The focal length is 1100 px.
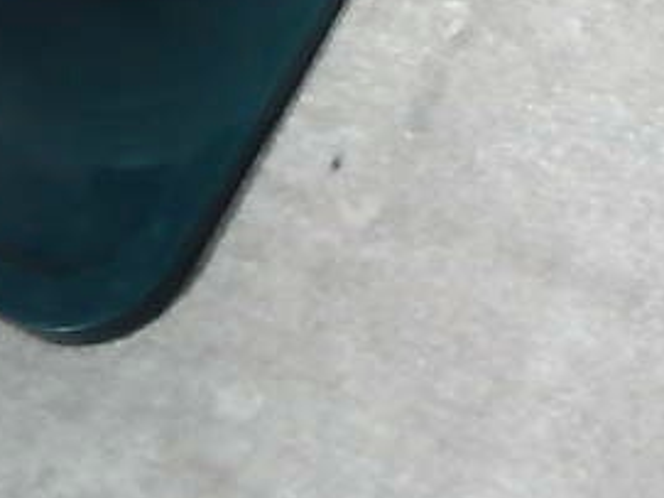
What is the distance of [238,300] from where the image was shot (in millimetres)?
250

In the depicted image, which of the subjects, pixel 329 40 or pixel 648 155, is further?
pixel 329 40

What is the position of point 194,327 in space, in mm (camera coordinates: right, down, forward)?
(-30, 17, 250)

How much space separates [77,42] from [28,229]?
49 mm

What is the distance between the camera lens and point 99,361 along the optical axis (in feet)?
0.823

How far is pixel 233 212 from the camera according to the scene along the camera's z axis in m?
0.259

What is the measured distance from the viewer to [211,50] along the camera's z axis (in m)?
0.272

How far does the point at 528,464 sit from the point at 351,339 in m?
0.047

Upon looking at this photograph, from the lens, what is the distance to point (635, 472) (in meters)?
0.217

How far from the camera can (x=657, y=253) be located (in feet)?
0.767

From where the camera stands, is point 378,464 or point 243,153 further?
point 243,153

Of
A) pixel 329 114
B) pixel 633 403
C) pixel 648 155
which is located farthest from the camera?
pixel 329 114

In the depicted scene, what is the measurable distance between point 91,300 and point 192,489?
0.047m

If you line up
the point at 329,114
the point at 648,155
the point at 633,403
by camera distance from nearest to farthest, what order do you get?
the point at 633,403 < the point at 648,155 < the point at 329,114

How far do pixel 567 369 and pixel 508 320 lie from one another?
1.7 centimetres

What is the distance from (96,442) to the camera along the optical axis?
244mm

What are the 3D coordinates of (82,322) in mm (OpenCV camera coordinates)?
(-53, 16, 247)

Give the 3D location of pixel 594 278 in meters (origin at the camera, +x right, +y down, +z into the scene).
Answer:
(0.056, 0.006, 0.235)

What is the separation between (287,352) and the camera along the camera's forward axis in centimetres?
24.3

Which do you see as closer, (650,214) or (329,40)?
(650,214)

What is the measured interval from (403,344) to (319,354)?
0.018 metres

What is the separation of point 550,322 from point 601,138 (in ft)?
0.149

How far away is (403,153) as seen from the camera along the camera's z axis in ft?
0.839
